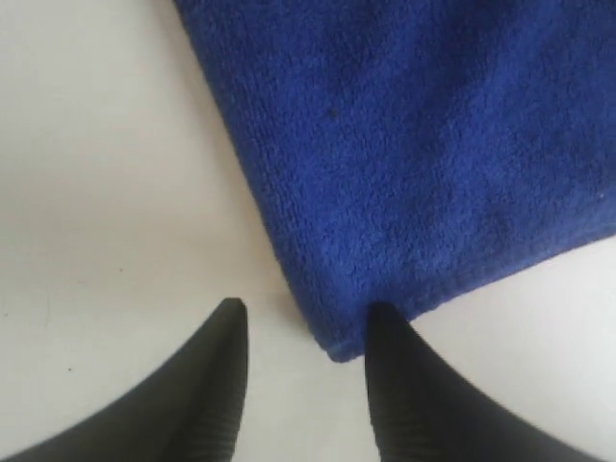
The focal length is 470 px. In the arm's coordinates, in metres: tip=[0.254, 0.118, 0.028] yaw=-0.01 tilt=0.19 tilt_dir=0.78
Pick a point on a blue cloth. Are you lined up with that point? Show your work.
Blue cloth: pixel (424, 141)
Going straight down, the gripper lands at: (294, 303)
Offset right in the image ≈ 0.037 m
Offset up in the image ≈ 0.047 m
Image right, in the arm's axes = (cos(yaw), sin(yaw)) = (cos(-0.01), sin(-0.01)) = (1.000, -0.010)
Image up, in the arm's axes = (-sin(yaw), cos(yaw)) = (0.010, 1.000)
Move = offset right × image right + offset up × image up = 0.037 × (1.000, -0.010) + 0.047 × (0.010, 1.000) = (0.037, 0.047) m
Target = tip + move = (0.254, 0.118) + (0.037, 0.047) = (0.291, 0.165) m
Distance to move = √(0.037² + 0.047²) = 0.060 m
Lined up (within 0.02 m)? 0.060 ≥ 0.02, so no
